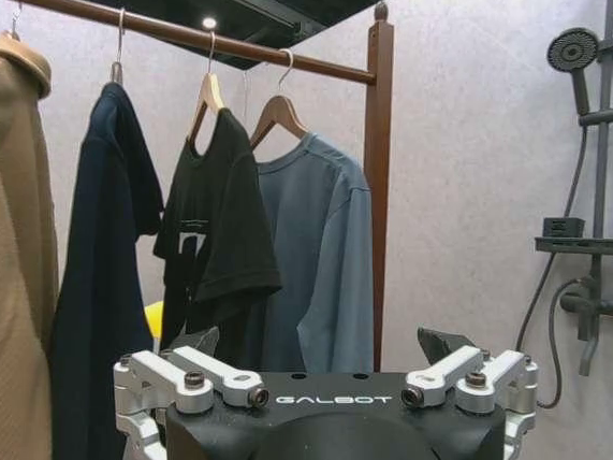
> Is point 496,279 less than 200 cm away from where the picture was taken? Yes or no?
Yes
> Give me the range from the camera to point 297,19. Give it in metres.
Maybe 4.20 m.
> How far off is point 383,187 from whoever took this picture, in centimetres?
About 79 cm.
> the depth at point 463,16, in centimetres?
Roughly 158 cm from the viewpoint.
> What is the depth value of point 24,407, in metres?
It's about 0.34 m away.
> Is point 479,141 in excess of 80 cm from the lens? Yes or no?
Yes
